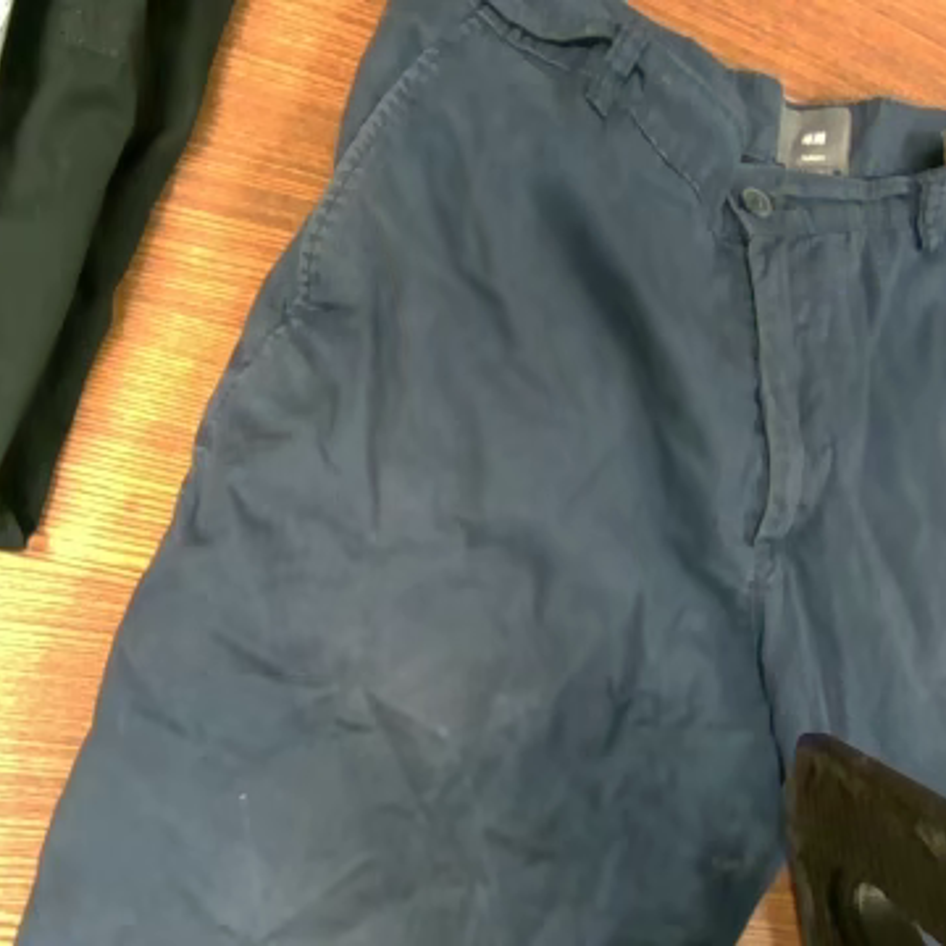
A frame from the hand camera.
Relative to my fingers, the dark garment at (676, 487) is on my right.
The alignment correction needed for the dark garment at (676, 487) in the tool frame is 127 mm right and 92 mm down.
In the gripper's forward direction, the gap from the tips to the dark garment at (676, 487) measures 253 mm.
